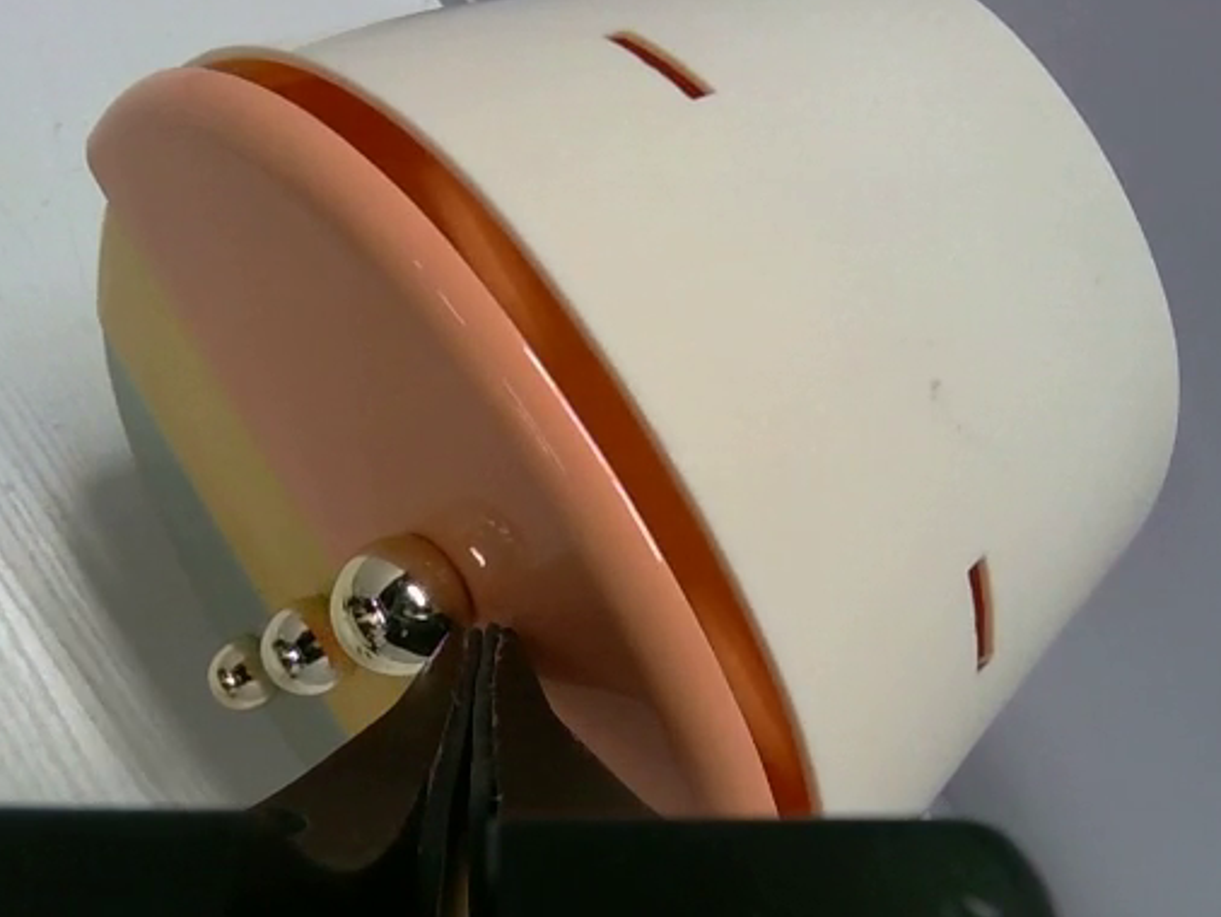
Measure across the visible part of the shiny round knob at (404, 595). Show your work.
Actual size ~ 2.2 cm
Endpoints: (348, 652), (443, 556)
Size in the image = sqrt((443 - 348)**2 + (652 - 556)**2) = 135 px
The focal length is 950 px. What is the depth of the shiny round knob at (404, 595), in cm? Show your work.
Depth = focal length * actual size / size in the image = 950 * 2.2 / 135 = 15.5 cm
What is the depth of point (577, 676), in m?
0.143
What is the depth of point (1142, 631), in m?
0.390
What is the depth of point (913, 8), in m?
0.178
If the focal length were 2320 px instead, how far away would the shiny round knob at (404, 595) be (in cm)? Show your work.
Depth = focal length * actual size / size in the image = 2320 * 2.2 / 135 = 37.8 cm
